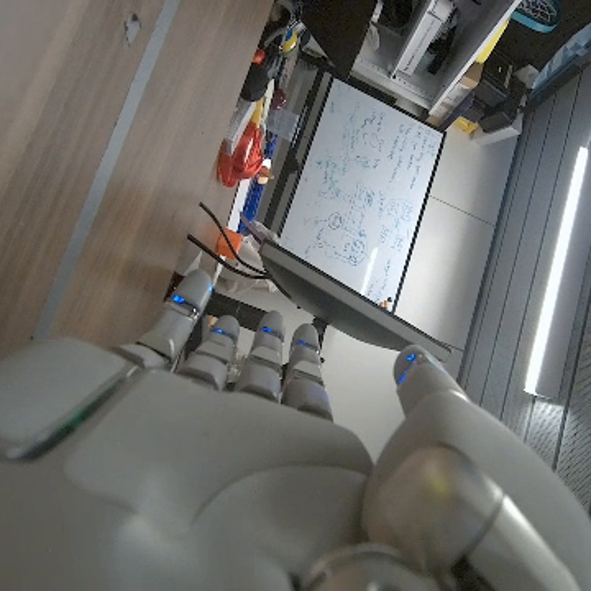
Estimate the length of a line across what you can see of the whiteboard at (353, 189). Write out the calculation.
True size ~ 75.9 cm
Edge pixels: (301, 172), (421, 212)
Size in pixels = sqrt((421 - 301)**2 + (212 - 172)**2) = 126 px
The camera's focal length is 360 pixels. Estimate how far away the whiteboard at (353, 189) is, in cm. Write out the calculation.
Depth = focal length * true size / size in pixels = 360 * 75.9 / 126 = 216.9 cm
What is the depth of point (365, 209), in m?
2.154
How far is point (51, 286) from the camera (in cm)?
22.9
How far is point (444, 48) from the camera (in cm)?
222.7
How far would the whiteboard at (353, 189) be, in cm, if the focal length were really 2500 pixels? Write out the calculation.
Depth = focal length * true size / size in pixels = 2500 * 75.9 / 126 = 1506.0 cm
